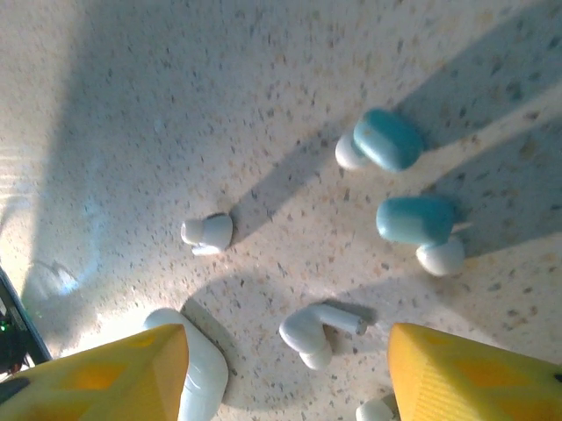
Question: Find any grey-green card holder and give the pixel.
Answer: no grey-green card holder in this image

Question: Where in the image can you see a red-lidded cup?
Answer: red-lidded cup not found

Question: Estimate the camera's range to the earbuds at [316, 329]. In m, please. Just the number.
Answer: 0.126

